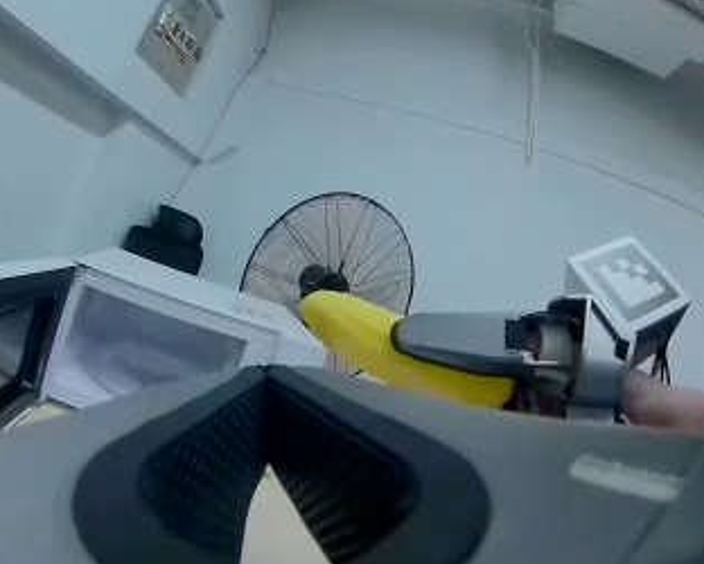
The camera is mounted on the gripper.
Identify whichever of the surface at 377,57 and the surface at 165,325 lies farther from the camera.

The surface at 377,57

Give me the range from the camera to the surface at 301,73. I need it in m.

Around 1.82 metres

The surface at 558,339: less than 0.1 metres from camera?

No

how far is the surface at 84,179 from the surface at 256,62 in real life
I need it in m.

Around 1.37 metres

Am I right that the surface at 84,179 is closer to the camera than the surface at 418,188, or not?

Yes

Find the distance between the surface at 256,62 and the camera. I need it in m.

Around 1.82 metres

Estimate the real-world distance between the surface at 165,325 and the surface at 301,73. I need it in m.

Around 1.78 metres

